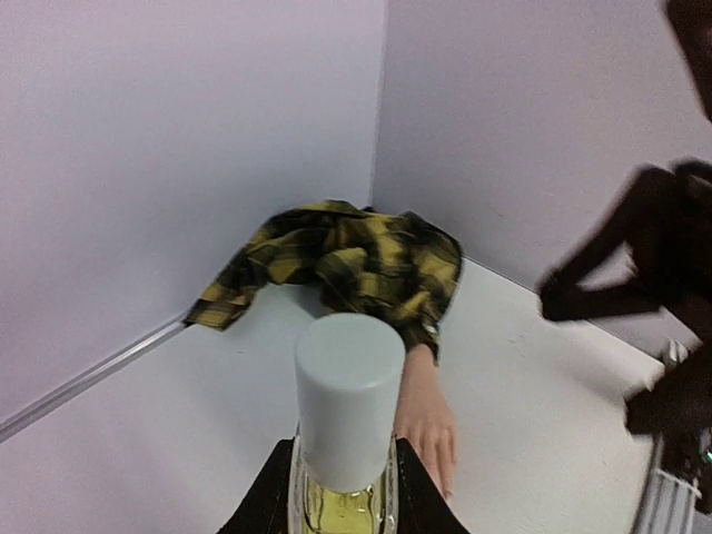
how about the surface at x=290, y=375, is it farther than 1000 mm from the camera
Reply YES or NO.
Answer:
NO.
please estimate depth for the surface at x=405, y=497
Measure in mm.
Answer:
64
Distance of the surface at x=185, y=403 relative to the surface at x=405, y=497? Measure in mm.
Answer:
482
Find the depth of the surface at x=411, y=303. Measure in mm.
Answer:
570
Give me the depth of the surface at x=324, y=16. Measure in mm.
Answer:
561
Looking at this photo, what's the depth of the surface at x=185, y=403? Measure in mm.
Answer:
461
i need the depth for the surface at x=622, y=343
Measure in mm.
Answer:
574
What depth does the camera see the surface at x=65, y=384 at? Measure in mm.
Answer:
463
